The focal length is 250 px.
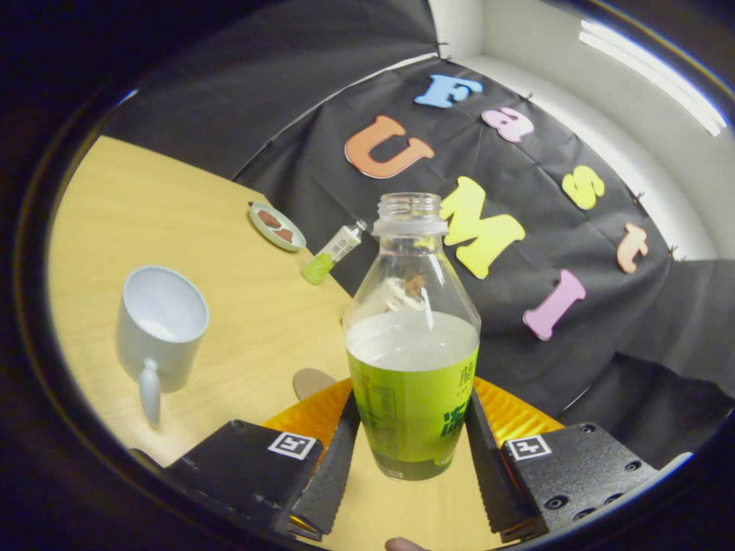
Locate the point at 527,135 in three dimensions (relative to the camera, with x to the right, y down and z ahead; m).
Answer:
(0.645, -0.719, 0.729)

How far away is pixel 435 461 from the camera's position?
0.101m

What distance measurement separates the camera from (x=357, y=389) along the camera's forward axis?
108 millimetres

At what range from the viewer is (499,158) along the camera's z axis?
758mm

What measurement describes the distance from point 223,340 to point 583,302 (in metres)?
1.048

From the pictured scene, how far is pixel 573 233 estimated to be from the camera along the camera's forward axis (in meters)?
0.682

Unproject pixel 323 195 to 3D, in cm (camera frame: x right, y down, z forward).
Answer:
(-17.3, -33.4, 85.9)

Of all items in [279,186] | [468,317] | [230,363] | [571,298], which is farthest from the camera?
[279,186]

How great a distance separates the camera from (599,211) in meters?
0.650

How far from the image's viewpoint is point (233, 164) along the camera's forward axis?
0.867 m

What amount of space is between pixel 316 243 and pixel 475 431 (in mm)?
833

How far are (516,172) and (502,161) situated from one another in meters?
0.076

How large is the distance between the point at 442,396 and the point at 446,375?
0.043ft

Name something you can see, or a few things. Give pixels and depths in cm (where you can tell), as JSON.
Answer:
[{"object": "small round dish", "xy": [276, 226], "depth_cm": 65.9}, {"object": "white mug", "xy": [158, 329]}, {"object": "juice bottle", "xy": [412, 360], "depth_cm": 8.9}, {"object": "wooden tabletop", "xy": [149, 222]}, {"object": "orange ribbed coaster", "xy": [513, 409], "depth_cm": 8.4}]

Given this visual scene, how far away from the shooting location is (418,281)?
0.099 meters

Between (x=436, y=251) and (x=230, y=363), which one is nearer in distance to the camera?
(x=436, y=251)

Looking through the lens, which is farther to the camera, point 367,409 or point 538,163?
point 538,163

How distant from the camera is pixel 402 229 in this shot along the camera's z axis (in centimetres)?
10.1
